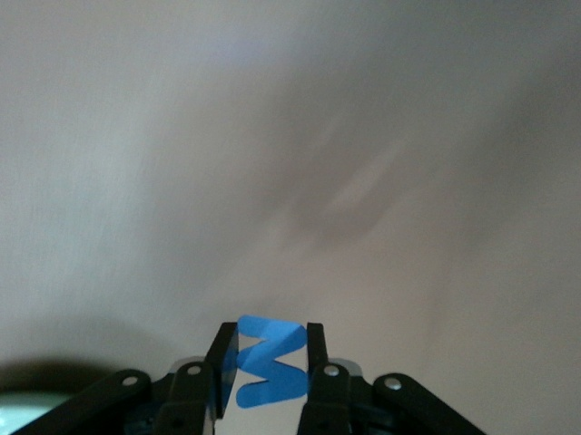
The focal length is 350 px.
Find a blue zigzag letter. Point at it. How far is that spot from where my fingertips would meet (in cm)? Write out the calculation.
Where the fingertips would meet: pixel (271, 354), depth: about 16.4 cm
Blue zigzag letter: pixel (285, 337), depth: about 14.7 cm
Ahead = object depth - fingertip depth = 14.7 - 16.4 = -1.7 cm
Right of the fingertips: about 0.7 cm
Down from the fingertips: about -1.3 cm
Straight-line distance = sqrt(ahead^2 + right^2 + down^2) = sqrt((-1.7)^2 + 0.7^2 + (-1.3)^2) = 2.3 cm
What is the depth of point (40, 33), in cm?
16.0
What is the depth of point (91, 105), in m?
0.174
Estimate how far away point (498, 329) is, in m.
0.262
